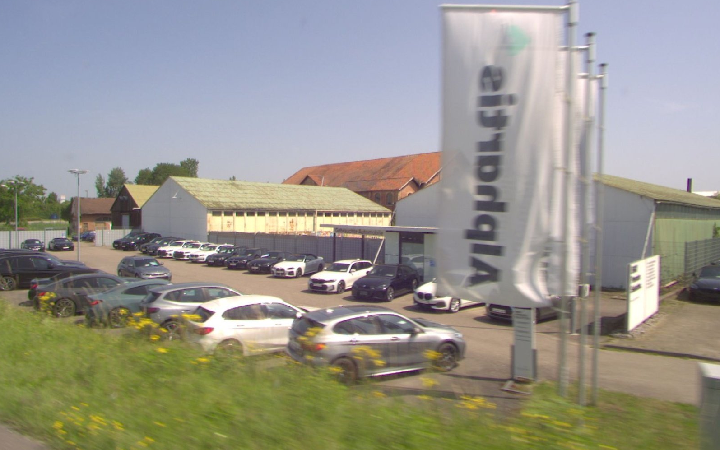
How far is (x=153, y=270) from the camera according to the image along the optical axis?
24.5 metres

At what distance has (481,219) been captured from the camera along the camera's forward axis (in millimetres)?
5786

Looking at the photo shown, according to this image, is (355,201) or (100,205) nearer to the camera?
(355,201)

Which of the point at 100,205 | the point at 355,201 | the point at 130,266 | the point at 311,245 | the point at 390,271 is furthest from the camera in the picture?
the point at 100,205

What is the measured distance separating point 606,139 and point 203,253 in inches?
1319

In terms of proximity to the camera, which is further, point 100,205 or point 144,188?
point 100,205

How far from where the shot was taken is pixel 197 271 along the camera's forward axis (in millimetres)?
31041

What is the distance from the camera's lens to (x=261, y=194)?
182 feet

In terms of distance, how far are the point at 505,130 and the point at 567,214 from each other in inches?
48.4

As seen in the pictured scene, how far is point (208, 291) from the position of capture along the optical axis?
42.8 feet

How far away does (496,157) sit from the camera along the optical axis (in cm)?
557

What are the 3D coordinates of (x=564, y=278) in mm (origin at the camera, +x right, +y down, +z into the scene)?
(3063, 767, 6793)

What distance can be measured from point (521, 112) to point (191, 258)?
3561 cm

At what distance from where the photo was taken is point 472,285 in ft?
18.9

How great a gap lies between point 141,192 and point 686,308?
6518 centimetres

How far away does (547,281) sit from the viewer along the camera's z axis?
6.81 metres

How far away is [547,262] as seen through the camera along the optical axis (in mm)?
6731

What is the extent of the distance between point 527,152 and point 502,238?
1.06m

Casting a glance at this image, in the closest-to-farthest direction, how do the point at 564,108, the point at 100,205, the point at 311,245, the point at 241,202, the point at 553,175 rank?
the point at 553,175 → the point at 564,108 → the point at 311,245 → the point at 241,202 → the point at 100,205

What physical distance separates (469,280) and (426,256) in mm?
18971

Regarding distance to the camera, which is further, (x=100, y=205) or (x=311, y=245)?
(x=100, y=205)

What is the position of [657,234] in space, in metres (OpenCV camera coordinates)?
(15.11, 0.49, 23.20)

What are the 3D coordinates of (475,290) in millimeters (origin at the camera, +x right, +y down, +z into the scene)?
(1478, 809, 5774)
